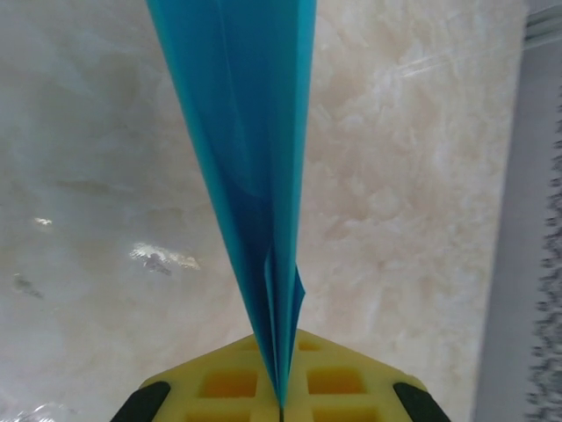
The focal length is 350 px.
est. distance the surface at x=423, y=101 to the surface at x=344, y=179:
0.145 m.
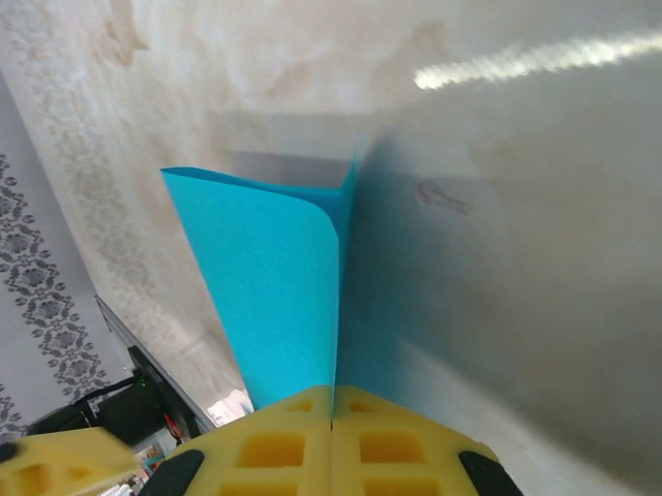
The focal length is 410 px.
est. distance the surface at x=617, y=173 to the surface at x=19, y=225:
0.742 m.
